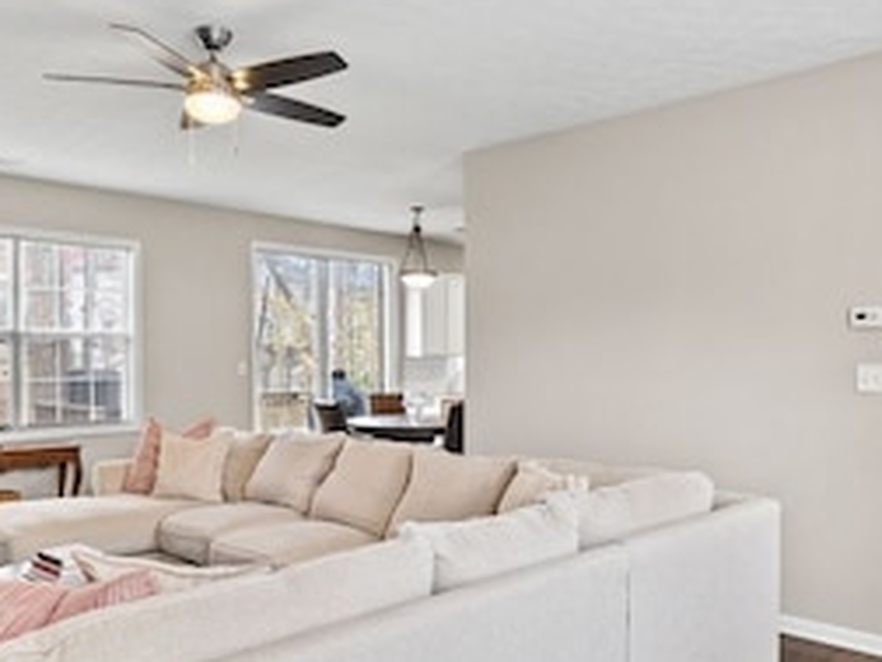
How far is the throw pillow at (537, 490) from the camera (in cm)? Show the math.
Endpoints: (498, 503), (590, 481)
True span ≈ 34.0 cm
Span in pixels = sqrt((590 - 498)^2 + (503 - 481)^2) = 95 px
Focal length ≈ 850 px
Distance from the camera = focal length * true span / span in pixels = 850 * 34.0 / 95 = 304.2 cm
